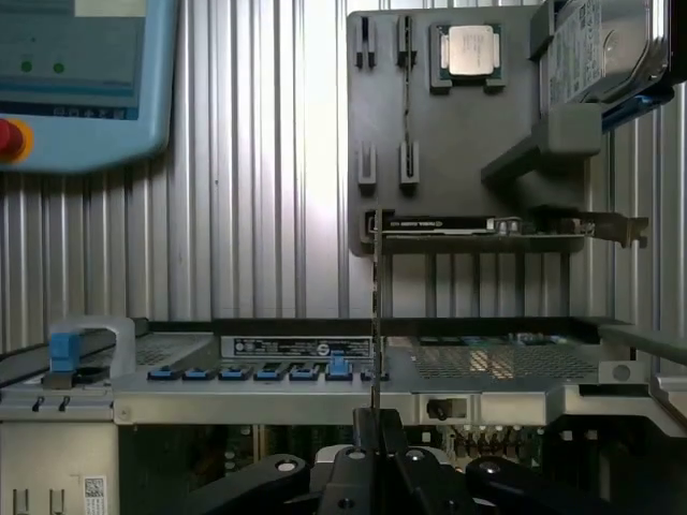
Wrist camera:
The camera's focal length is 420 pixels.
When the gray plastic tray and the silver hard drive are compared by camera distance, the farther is the gray plastic tray.
